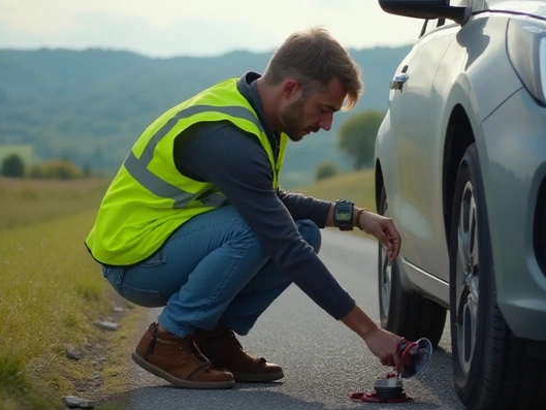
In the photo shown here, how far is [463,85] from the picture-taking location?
12.7 ft

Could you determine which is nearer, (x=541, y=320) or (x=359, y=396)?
(x=541, y=320)

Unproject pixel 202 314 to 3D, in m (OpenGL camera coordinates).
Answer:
(-0.27, -0.42, -4.60)

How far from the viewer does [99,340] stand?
6.21m

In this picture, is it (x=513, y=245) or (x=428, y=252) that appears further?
(x=428, y=252)

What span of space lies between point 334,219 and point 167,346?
37.0 inches

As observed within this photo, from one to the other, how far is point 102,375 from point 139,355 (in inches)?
13.1

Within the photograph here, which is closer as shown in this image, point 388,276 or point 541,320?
point 541,320

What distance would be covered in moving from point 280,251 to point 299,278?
0.42 ft

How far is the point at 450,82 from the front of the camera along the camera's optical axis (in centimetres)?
417

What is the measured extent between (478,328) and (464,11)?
129 centimetres

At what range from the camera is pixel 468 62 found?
398cm

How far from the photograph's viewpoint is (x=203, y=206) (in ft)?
15.6

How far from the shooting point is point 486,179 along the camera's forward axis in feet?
11.8

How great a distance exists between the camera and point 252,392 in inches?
181

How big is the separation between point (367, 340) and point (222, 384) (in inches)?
28.3

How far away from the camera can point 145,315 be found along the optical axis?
7672 mm

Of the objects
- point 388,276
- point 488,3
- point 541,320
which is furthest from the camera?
point 388,276

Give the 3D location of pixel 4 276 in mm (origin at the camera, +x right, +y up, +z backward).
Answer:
(-1399, -371, -6216)

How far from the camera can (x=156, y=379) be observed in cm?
490

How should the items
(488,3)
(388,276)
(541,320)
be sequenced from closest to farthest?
(541,320) < (488,3) < (388,276)

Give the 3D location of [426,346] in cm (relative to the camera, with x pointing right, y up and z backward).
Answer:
(55, -50, -427)

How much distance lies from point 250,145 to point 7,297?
1.66m
